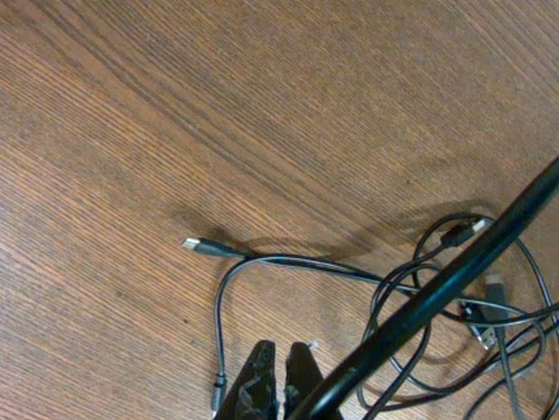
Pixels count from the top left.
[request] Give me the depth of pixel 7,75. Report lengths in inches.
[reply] About 8.8 in.
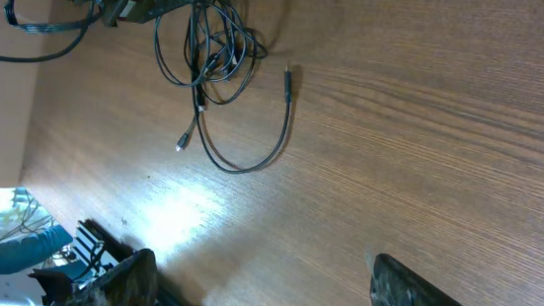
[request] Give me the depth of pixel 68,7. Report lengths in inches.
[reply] About 27.0 in.
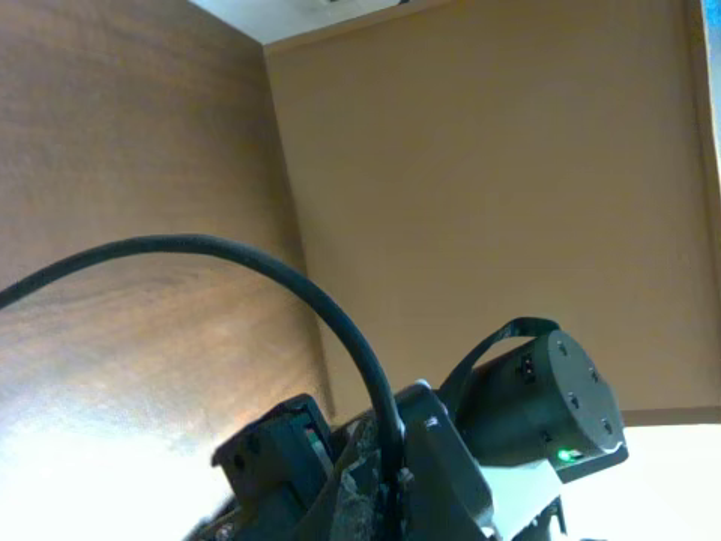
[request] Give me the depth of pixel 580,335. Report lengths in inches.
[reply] About 34.6 in.
